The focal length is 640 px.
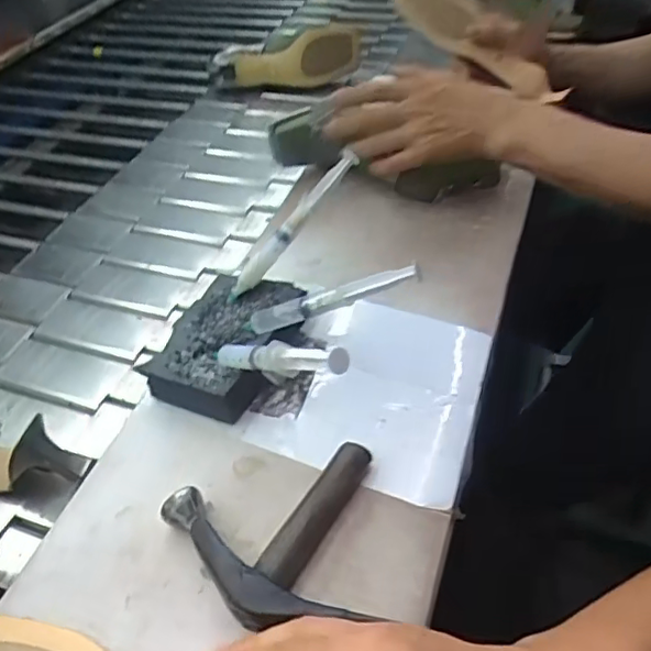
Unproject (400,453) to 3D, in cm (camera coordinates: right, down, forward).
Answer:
(5.3, 9.1, 45.1)

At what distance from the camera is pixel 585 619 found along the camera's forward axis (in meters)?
0.341

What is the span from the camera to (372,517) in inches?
16.45

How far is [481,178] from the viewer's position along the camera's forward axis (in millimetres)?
672

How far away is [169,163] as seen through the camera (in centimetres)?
90.3

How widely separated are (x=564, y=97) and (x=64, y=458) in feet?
2.175

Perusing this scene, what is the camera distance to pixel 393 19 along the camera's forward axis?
3.978 ft

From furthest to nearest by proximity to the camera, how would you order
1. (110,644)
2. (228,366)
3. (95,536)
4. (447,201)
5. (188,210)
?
(188,210) > (447,201) > (228,366) > (95,536) > (110,644)

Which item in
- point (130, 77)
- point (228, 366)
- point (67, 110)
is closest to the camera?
point (228, 366)

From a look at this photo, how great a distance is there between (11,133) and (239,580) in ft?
3.056

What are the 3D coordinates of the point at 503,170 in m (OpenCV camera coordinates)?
(0.187, -0.163, 0.670)

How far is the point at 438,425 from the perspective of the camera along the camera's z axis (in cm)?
46.8

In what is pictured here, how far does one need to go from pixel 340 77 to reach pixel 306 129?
434mm

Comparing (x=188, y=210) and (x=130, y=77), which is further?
(x=130, y=77)

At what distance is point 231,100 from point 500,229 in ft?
1.866

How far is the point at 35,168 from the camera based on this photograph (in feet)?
3.029

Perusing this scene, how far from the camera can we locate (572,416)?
0.742 meters

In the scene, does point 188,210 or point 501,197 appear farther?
point 188,210

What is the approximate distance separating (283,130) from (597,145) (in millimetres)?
304

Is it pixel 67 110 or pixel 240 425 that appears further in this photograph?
pixel 67 110

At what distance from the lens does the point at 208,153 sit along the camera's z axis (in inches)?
36.17

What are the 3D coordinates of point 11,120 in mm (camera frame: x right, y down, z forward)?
(-526, -344, 1068)

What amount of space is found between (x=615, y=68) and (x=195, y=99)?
0.625m
